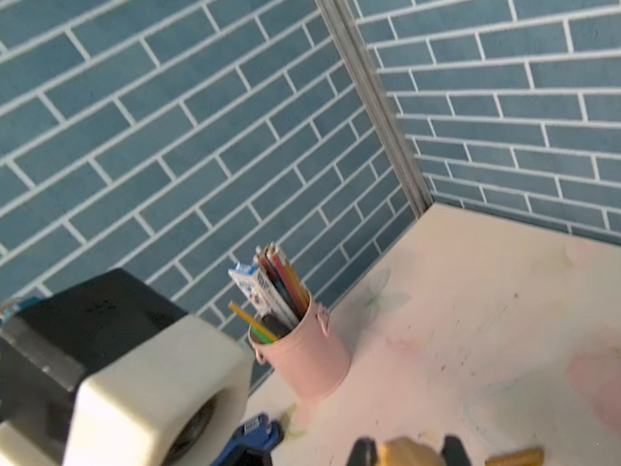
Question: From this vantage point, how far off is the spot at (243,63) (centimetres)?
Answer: 66.5 cm.

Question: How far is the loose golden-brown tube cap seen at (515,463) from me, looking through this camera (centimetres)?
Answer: The loose golden-brown tube cap seen at (515,463) sits about 42.1 cm away.

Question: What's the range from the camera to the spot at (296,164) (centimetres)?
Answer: Somewhere near 73.8 cm.

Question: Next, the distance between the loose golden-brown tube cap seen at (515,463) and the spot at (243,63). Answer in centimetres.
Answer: Around 58.2 cm.

